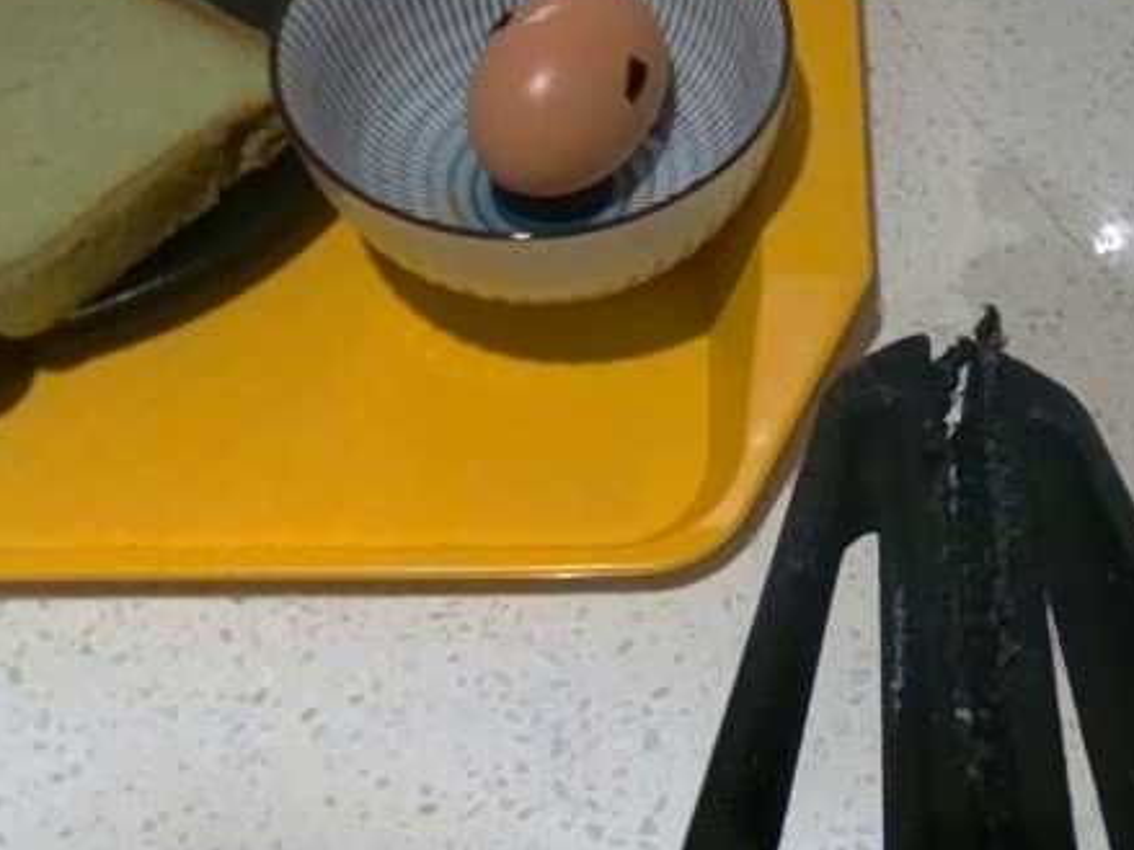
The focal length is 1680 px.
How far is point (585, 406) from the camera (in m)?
0.387
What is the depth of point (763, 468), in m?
0.359
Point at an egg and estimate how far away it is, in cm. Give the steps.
Position in the image: (577, 63)
Endpoints: (473, 145), (663, 34)
Size in pixels = √((663 - 473)² + (145 - 34)²) = 220 px
Physical size ≈ 5.0 cm
Distance = focal length × physical size / size in pixels = 1680 × 5.0 / 220 = 38.2 cm
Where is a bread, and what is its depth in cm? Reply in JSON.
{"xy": [37, 122], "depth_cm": 39.2}
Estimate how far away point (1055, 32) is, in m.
0.445
